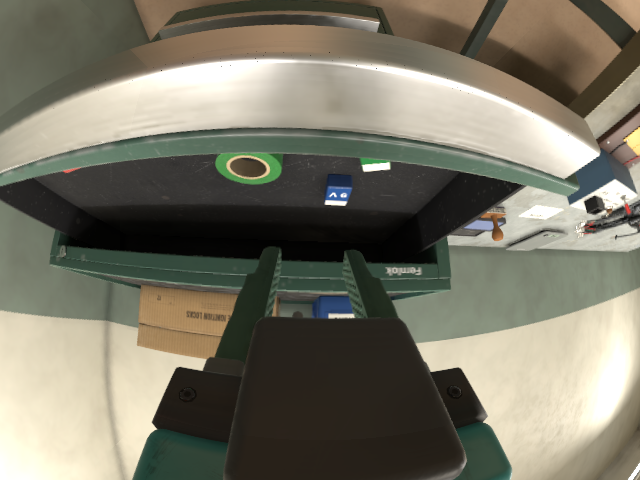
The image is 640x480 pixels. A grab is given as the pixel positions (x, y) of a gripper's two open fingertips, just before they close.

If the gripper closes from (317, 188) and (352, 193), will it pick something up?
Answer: Yes

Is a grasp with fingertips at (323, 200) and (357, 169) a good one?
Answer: Yes

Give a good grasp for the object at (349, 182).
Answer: [[316, 185], [357, 187]]

